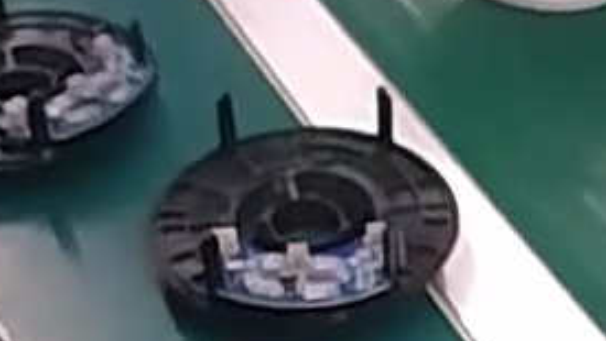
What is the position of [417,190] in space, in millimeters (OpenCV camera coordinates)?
(40, 7, 526)

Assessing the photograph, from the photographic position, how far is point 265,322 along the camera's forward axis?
0.480 meters

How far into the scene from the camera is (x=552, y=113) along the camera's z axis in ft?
2.452

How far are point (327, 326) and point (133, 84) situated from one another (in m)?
0.140

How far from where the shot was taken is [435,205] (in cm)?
52.1

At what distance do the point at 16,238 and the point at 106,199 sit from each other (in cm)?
3.8

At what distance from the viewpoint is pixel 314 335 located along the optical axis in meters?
0.479

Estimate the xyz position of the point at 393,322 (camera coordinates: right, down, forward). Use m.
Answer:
(0.030, 0.050, 0.493)

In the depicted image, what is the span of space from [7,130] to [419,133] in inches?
6.01

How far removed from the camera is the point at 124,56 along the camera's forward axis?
57.7 cm

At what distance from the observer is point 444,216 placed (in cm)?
51.7

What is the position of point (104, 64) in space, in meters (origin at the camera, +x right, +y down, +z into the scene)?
(-0.075, -0.040, 0.573)

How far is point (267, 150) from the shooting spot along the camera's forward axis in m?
0.546

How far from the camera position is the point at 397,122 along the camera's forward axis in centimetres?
56.8

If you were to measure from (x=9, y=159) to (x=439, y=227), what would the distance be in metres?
0.161

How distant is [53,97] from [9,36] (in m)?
0.059

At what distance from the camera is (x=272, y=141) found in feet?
1.797
